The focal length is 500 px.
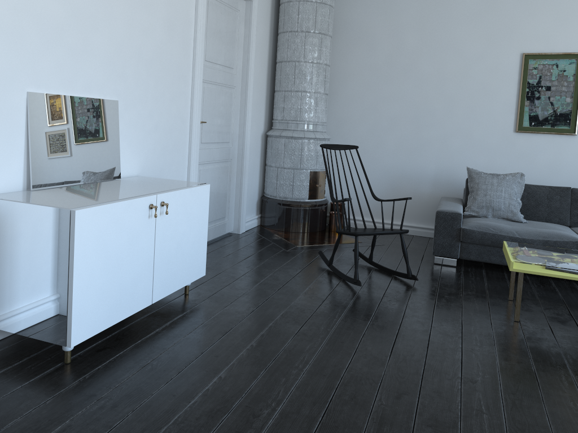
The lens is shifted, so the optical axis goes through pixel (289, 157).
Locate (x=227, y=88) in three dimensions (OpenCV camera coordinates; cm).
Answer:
(-59, -66, 475)

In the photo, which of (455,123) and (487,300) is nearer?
(487,300)

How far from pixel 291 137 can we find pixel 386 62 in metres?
1.40

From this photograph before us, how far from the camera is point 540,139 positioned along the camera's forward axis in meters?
5.10

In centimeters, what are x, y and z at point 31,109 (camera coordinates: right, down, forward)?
(-132, -25, 254)

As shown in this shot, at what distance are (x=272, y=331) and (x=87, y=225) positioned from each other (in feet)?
3.88

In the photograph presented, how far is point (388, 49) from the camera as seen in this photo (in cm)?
557

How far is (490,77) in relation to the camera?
523 centimetres

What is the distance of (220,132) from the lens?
467 centimetres

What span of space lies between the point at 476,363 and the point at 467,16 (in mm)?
3870

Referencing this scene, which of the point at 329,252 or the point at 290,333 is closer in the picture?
the point at 290,333

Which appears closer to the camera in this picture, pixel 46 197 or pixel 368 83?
pixel 368 83

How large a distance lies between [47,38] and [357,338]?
232cm

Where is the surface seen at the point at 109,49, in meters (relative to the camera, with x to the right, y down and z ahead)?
(-1.11, -0.66, 3.07)

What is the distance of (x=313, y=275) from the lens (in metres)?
3.85

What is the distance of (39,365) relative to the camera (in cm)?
225

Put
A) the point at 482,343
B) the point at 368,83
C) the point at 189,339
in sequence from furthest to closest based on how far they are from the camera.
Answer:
the point at 368,83 → the point at 482,343 → the point at 189,339

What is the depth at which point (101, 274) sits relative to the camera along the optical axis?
2331 millimetres

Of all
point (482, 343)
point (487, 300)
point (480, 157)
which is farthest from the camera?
point (480, 157)

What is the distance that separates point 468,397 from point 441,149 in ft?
11.6

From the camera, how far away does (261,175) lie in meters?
5.58

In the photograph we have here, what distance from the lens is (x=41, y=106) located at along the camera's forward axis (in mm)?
2598

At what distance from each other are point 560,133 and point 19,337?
4938 mm
